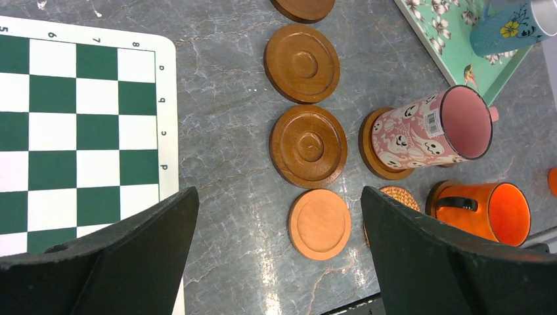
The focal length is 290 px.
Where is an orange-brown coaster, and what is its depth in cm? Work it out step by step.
Location: (320, 224)
Edges: (319, 189), (319, 260)
Apparent span = 260 - 189 = 71 px
Actual span ~ 8.9 cm
Depth = focal length * actual span / apparent span = 290 * 8.9 / 71 = 36.4 cm
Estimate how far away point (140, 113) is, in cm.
30.3
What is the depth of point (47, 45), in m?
0.278
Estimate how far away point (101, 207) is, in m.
0.279
